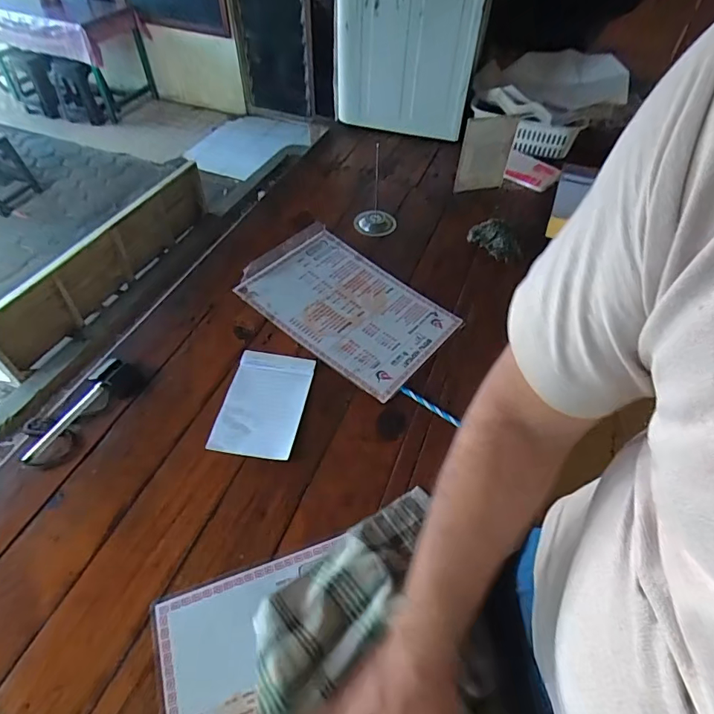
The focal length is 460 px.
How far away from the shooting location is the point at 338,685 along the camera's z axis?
15.88 inches

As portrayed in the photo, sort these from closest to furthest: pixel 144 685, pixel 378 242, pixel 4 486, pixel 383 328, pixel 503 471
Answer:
pixel 503 471 < pixel 144 685 < pixel 4 486 < pixel 383 328 < pixel 378 242

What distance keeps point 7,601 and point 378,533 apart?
382 mm

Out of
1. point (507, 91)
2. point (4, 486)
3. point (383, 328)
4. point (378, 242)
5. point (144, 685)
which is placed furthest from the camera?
point (507, 91)

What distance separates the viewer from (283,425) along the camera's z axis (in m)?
0.60

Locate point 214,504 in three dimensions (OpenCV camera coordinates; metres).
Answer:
(-0.164, 0.170, 0.531)

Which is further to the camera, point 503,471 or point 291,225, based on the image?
point 291,225

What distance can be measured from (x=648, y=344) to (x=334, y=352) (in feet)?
1.56

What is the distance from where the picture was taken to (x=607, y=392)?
29.2cm

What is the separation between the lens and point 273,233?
36.76 inches

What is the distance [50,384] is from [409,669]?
2216 millimetres

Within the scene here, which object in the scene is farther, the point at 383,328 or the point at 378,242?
the point at 378,242

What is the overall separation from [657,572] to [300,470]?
0.39 meters

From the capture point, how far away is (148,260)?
2545 mm

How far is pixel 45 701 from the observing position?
0.41 metres

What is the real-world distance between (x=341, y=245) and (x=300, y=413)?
13.38 inches

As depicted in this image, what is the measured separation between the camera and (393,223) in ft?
2.93

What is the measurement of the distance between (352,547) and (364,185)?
0.77m

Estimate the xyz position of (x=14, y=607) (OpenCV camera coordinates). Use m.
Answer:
(-0.343, 0.251, 0.462)

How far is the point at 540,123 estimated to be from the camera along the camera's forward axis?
100.9 centimetres

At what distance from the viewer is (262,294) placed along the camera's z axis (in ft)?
2.32

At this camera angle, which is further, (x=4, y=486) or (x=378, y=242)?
(x=378, y=242)

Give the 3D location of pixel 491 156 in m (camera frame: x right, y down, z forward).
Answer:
(0.275, -0.408, 0.938)
